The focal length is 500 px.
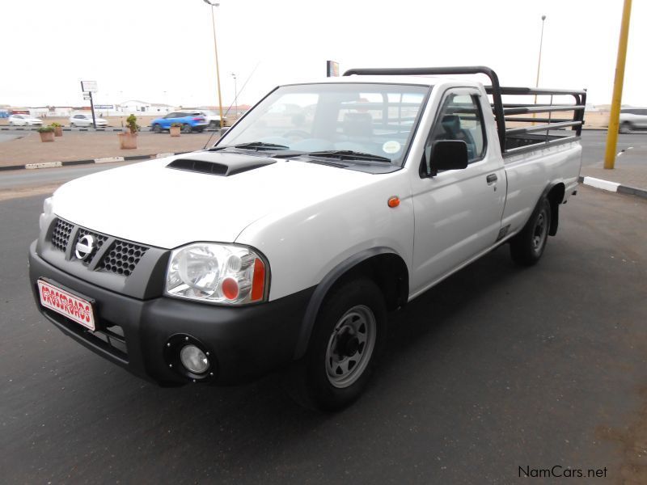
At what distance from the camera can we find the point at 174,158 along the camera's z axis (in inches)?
129

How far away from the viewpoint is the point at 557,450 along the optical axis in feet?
8.04

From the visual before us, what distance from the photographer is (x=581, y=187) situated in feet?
34.3

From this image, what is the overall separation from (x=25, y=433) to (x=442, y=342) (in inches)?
103

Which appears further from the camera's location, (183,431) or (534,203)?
(534,203)

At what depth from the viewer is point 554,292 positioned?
4.52 meters

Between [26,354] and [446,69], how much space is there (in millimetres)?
3989

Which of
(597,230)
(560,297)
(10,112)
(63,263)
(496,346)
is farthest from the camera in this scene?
(10,112)

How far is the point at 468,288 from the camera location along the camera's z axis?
15.2ft

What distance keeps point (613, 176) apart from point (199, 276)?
11688mm

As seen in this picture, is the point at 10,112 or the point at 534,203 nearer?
the point at 534,203

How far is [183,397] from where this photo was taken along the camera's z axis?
289 cm

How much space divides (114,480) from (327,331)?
117 centimetres

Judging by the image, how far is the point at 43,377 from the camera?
307 centimetres

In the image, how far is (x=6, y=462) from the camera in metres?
2.35

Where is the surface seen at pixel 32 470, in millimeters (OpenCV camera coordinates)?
(-1347, 1059, 2299)

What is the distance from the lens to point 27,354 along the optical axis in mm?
3340

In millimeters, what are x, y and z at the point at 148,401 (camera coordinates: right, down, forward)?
(-1002, 910, 2840)

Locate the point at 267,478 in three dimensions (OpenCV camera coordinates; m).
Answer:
(-0.26, 1.07, 2.26)

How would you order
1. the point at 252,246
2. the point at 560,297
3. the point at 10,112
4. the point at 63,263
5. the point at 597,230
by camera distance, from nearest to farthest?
1. the point at 252,246
2. the point at 63,263
3. the point at 560,297
4. the point at 597,230
5. the point at 10,112

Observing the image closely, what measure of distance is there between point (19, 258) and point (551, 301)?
535 centimetres

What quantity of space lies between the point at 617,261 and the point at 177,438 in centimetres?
491

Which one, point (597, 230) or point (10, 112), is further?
point (10, 112)
